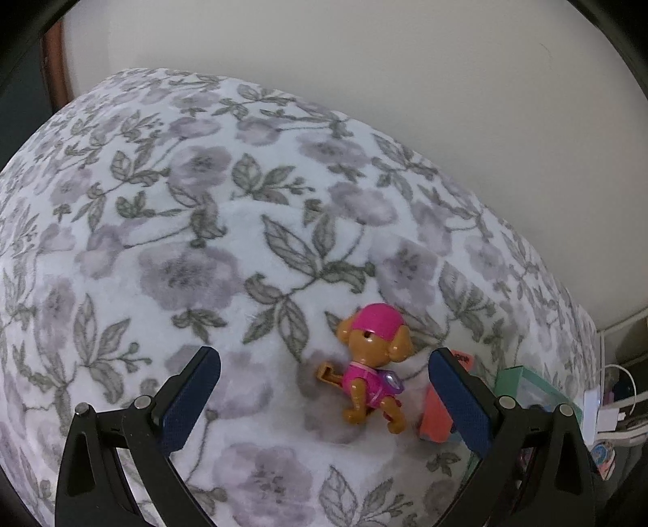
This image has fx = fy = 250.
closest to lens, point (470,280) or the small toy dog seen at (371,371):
the small toy dog seen at (371,371)
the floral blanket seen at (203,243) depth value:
0.164 meters
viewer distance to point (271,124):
0.239 meters
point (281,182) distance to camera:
0.206 meters
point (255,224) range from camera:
0.179 meters
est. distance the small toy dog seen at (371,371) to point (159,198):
0.208 meters
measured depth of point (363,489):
0.123 meters
